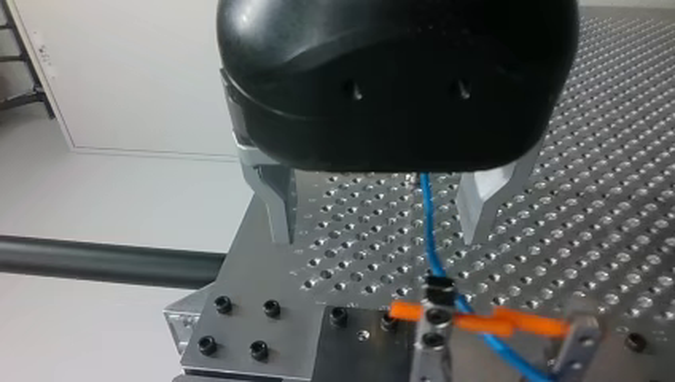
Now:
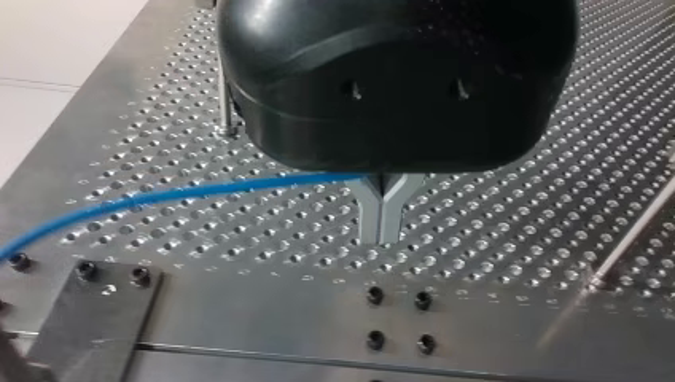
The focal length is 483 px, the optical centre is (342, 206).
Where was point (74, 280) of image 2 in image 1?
[328, 327]
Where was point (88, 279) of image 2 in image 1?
[340, 325]
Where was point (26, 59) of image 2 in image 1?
[157, 132]
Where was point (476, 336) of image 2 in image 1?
out of view
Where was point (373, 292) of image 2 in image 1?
[630, 339]
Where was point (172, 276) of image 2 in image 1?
[415, 322]
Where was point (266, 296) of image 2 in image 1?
[516, 344]
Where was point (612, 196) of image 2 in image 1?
out of view
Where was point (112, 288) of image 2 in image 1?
[365, 334]
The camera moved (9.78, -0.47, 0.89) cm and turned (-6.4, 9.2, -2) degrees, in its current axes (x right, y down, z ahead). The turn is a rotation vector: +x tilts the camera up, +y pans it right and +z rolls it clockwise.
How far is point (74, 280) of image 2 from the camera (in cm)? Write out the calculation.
In image 1: (328, 327)
Lens distortion: small
Without the rotation = (328, 327) rotated by (6.4, -9.2, 2) degrees = (247, 271)
Parallax in x = 247 − 74 = 173 px
Pixels from centre = 247 − 342 = -95 px
Depth = (focal length × move right − pixels from centre × move ahead) ÷ parallax = (483 × 9.78 − (-95) × 0.89) ÷ 173 = (4723.74 − (-84.55)) ÷ 173 = 4808.29 ÷ 173 = 27.8 cm
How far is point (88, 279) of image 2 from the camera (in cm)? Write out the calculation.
In image 1: (340, 325)
Lens distortion: small
Without the rotation = (340, 325) rotated by (6.4, -9.2, 2) degrees = (259, 269)
Parallax in x = 259 − 88 = 171 px
Pixels from centre = 259 − 342 = -83 px
Depth = (focal length × move right − pixels from centre × move ahead) ÷ parallax = (483 × 9.78 − (-83) × 0.89) ÷ 171 = (4723.74 − (-73.87)) ÷ 171 = 4797.61 ÷ 171 = 28.1 cm
